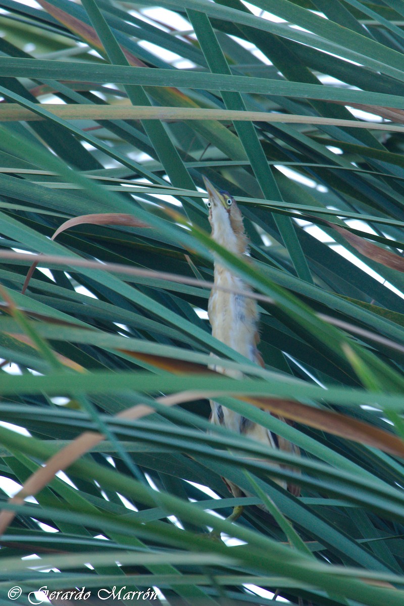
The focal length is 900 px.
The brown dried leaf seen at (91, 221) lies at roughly 0.654 metres from the camera.
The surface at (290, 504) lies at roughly 0.602 metres from the camera.
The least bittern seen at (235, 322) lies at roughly 0.787 metres from the camera.
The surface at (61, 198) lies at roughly 0.717 metres from the camera.
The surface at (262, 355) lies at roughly 0.782 metres from the camera.
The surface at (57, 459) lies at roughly 0.466 metres from the camera.
